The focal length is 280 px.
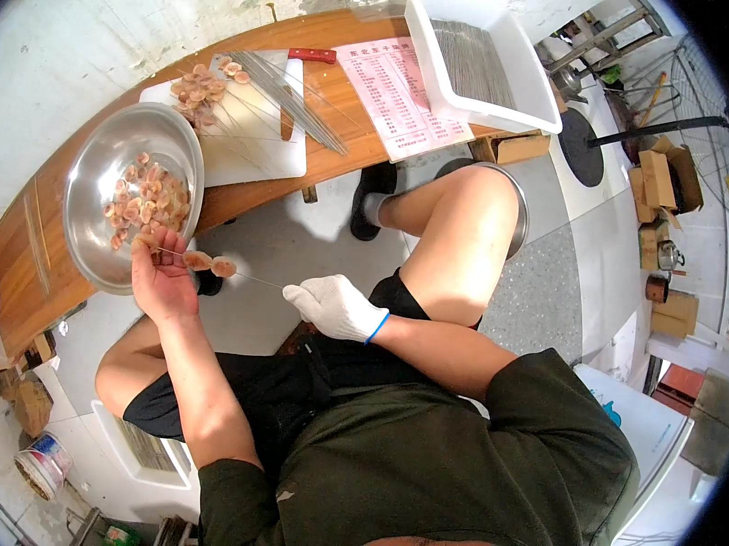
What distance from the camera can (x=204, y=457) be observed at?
0.825 feet

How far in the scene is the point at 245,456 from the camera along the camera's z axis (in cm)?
28.3

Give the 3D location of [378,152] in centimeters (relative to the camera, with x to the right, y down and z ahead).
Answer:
(2.9, -22.4, 49.1)

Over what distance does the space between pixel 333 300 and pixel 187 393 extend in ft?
0.74

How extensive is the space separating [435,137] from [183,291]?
0.52 metres

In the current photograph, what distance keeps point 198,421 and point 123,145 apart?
0.49 meters

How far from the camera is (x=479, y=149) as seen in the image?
2.638ft

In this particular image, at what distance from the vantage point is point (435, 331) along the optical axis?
1.196 feet

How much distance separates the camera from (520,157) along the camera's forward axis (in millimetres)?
747

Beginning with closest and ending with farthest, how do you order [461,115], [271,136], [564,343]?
[271,136] < [461,115] < [564,343]

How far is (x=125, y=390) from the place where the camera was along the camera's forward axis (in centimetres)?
28.6

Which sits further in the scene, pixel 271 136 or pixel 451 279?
pixel 271 136

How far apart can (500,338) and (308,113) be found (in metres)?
0.95

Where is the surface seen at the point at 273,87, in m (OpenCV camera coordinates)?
(-0.166, -0.361, 0.434)

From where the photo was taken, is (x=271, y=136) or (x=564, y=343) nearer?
(x=271, y=136)

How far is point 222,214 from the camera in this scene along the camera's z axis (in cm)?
45.5

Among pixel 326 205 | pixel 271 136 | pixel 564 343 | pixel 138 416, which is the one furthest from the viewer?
pixel 564 343

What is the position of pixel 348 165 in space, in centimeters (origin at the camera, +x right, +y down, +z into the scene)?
(-2.7, -19.4, 48.2)

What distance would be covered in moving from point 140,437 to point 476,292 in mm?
1153

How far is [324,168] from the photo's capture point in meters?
0.47

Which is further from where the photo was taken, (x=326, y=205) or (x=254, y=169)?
(x=326, y=205)

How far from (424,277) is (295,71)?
463mm

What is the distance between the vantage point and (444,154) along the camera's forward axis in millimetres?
837
